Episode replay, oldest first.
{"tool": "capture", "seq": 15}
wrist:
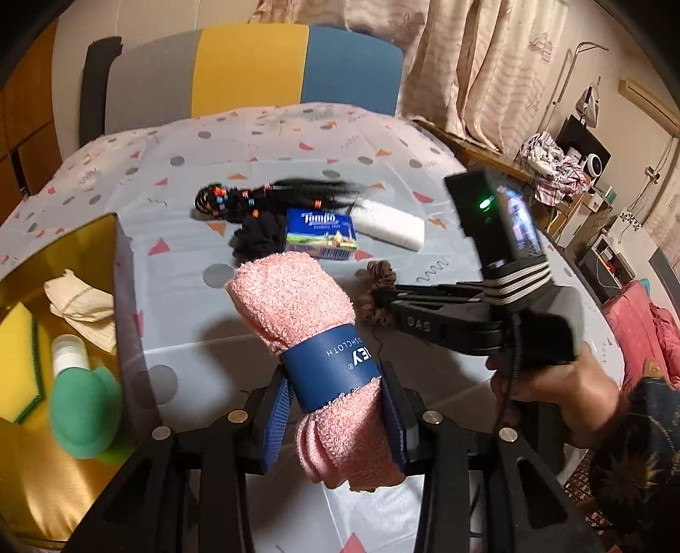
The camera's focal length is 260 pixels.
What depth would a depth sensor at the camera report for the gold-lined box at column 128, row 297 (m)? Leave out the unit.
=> 0.165
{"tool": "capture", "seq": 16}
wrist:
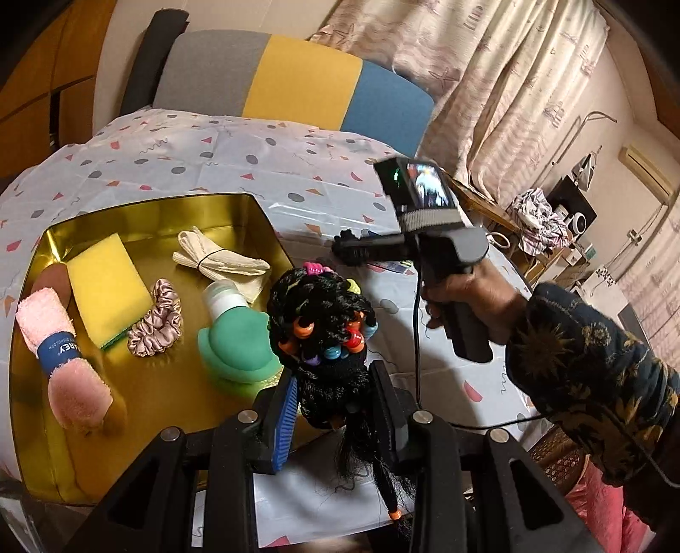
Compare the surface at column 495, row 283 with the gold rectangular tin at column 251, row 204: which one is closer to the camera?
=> surface at column 495, row 283
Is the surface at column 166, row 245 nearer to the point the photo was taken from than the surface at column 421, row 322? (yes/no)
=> Yes
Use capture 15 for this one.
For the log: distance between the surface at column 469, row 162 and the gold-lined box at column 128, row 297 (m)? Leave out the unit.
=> 1.078
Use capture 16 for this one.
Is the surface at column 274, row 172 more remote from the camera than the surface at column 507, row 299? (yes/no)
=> Yes
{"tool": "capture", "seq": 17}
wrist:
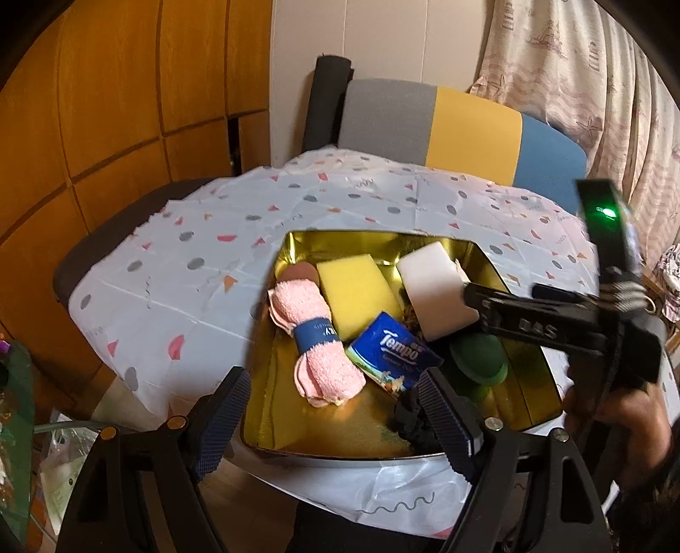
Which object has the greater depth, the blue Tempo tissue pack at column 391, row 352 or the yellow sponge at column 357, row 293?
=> yellow sponge
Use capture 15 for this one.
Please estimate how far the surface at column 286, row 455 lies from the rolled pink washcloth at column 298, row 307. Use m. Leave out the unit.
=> 0.107
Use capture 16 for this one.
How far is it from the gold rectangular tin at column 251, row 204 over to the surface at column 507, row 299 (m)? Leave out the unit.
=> 0.294
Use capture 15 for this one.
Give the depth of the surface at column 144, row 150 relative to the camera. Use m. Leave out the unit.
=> 0.384
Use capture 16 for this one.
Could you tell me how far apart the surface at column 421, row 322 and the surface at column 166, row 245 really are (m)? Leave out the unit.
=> 0.346
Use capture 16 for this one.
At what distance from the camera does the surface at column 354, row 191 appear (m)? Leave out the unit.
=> 0.548
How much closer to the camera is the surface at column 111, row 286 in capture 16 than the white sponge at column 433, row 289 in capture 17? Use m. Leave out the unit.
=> 0.080
